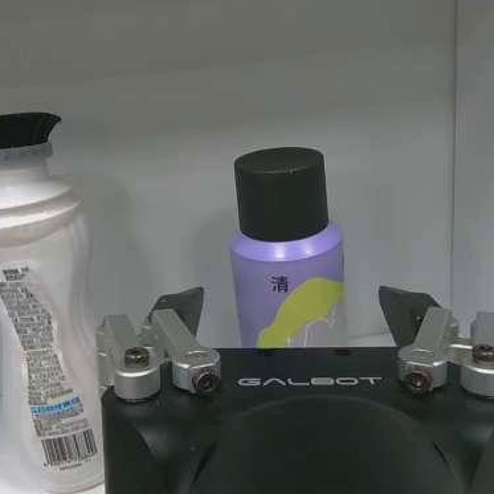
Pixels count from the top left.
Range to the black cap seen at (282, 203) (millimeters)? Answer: 184 mm.
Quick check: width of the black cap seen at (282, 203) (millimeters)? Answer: 32 mm.
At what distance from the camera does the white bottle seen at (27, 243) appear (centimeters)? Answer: 17.6 cm.
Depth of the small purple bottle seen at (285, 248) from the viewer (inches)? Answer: 7.3 in.
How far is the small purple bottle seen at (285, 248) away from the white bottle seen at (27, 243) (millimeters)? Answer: 88 mm.
